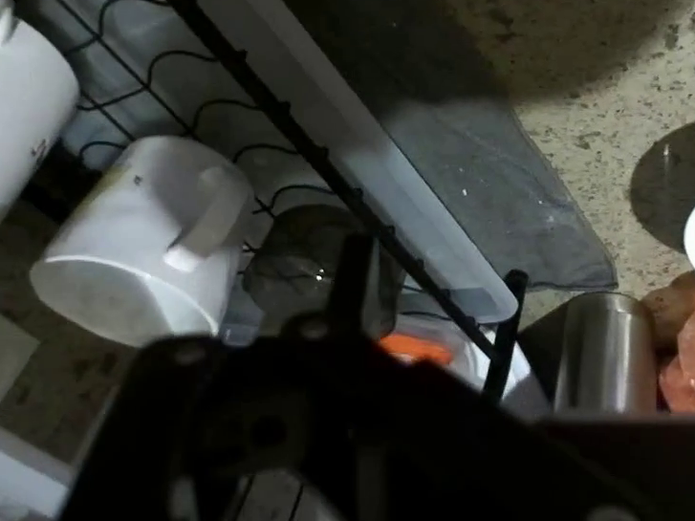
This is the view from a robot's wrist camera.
1. Can you estimate how wide the mug @ [135, 269] actually is?
(A) 3 cm
(B) 5 cm
(C) 9 cm
C
2. Can you estimate how long the mug @ [135, 269] is?
(A) 22 cm
(B) 13 cm
(C) 61 cm
(D) 36 cm
B
3. How far does the mug @ [135, 269] lie from the point of view of this shot?
(A) 50 cm
(B) 35 cm
B
